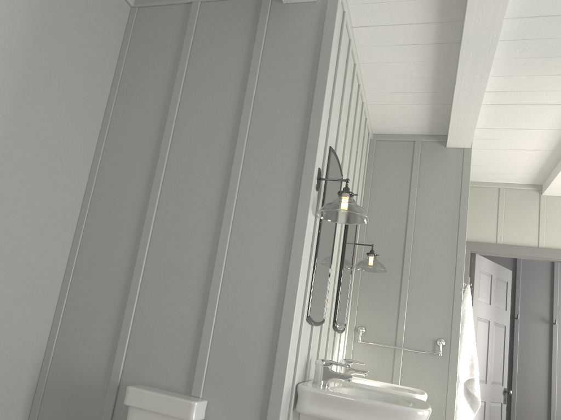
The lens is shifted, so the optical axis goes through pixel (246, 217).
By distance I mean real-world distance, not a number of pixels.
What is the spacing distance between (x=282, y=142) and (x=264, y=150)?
0.09 m

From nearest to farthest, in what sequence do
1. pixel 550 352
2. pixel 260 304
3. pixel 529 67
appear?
pixel 260 304
pixel 529 67
pixel 550 352

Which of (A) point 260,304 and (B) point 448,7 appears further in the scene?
(B) point 448,7

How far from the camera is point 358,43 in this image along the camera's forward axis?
279 centimetres

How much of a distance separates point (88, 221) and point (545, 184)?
12.7 ft

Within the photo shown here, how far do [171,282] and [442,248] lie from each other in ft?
7.31

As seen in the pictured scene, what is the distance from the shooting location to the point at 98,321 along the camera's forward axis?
7.45 feet

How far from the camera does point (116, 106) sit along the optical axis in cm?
259

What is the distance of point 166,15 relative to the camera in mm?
2641

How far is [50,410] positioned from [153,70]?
5.77 feet

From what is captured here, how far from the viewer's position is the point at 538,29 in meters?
2.43

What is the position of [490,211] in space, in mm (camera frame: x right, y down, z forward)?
(2244, -52, 4463)

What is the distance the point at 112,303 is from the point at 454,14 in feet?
7.24

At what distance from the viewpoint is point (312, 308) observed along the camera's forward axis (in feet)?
7.36

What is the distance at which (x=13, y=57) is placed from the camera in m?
2.01

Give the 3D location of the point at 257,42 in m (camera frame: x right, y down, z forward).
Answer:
(0.06, -0.86, 2.39)

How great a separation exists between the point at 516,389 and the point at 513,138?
2978mm

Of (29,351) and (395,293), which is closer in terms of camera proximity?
(29,351)

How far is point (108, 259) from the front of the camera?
2.35 m

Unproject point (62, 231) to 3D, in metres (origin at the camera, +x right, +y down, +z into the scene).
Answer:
(-0.90, 0.07, 2.36)

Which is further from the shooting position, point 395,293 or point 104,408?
point 395,293

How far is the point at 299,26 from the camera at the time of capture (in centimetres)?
235

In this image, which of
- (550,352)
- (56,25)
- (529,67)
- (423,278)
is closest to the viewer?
(56,25)
